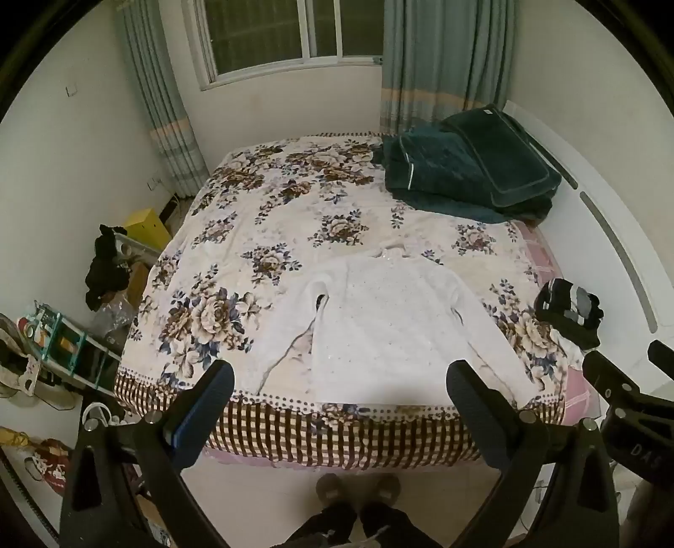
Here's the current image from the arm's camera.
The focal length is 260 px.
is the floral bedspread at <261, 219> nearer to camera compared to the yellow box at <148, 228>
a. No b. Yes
b.
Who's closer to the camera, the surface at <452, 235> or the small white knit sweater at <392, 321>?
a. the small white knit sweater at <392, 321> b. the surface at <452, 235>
a.
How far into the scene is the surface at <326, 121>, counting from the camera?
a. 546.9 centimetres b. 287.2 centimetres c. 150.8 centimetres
c.
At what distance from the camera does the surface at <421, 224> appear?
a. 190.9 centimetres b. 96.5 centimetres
b.
